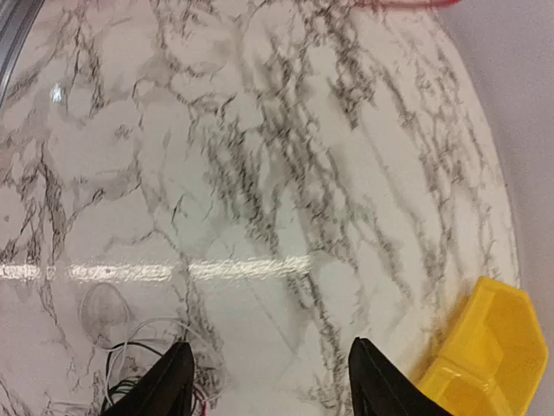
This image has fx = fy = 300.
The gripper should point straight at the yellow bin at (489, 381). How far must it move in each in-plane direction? 217 mm right / 159 mm down.
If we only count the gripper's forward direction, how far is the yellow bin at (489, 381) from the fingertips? 45 mm.
